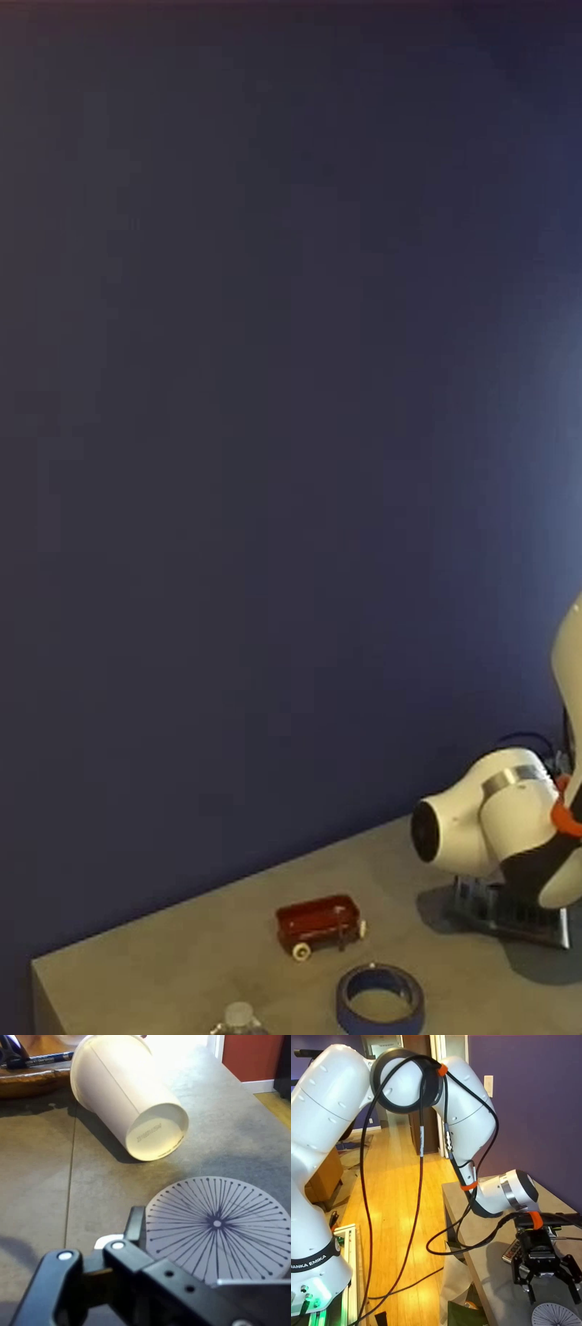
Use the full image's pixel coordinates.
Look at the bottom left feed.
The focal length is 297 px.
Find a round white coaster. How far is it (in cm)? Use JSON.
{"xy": [217, 1229], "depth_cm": 19.5}
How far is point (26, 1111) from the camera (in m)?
0.345
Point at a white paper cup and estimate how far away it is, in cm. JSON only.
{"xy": [125, 1092], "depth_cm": 23.9}
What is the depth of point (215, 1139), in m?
0.295
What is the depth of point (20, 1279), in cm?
17.3
